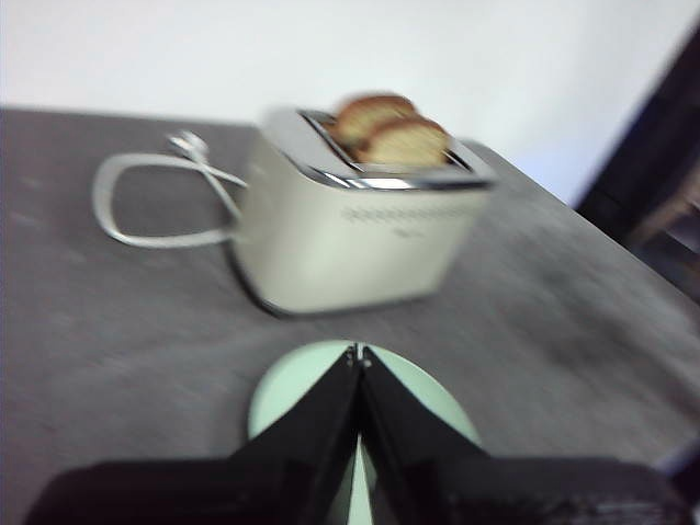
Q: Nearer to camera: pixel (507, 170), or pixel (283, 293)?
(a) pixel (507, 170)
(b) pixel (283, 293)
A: (b)
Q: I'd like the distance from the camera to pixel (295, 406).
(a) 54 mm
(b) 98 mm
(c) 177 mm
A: (b)
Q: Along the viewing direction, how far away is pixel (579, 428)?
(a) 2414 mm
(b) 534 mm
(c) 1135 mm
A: (b)
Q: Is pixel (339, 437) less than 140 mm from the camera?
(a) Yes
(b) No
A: (a)
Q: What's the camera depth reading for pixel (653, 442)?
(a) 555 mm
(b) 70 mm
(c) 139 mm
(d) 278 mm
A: (a)
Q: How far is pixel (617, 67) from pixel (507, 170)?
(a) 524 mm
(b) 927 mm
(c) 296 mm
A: (a)
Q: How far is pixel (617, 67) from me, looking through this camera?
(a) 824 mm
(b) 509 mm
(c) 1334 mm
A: (c)
